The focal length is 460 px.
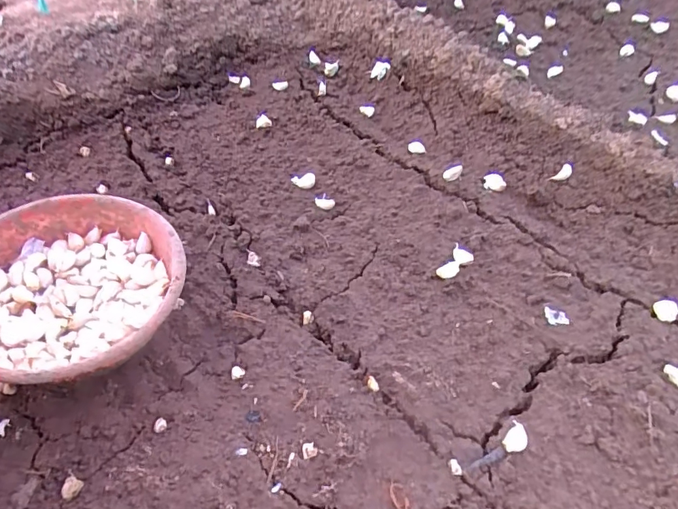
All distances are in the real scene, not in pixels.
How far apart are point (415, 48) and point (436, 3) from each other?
419 mm

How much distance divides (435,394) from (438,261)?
0.21m

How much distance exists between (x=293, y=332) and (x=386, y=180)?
0.34m

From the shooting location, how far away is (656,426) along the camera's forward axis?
0.55m

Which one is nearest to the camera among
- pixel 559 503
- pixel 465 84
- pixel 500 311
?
pixel 559 503

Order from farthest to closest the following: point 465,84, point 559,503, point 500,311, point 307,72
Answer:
1. point 307,72
2. point 465,84
3. point 500,311
4. point 559,503

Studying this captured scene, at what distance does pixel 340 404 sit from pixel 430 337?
0.510 ft

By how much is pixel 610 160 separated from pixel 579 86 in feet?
1.22

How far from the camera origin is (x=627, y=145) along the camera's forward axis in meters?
0.82

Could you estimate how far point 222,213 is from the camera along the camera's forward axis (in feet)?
2.47

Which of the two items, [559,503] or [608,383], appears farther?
[608,383]

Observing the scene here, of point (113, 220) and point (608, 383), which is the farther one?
point (113, 220)

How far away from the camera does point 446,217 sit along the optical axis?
2.506ft

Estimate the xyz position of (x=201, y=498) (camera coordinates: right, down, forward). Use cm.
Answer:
(-14.5, 25.5, 47.4)

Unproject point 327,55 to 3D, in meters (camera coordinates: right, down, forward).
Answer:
(-0.030, -0.470, 1.093)

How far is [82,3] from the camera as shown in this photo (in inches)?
47.77

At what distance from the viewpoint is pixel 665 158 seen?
80.8 centimetres

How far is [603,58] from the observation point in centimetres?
121.6

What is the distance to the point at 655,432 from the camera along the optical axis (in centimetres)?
54.7

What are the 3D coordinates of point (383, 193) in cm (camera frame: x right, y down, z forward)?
(7.4, -10.4, 79.8)

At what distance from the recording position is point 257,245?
0.71 meters

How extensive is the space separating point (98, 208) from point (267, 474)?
1.442 ft

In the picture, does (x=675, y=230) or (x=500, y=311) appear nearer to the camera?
(x=500, y=311)
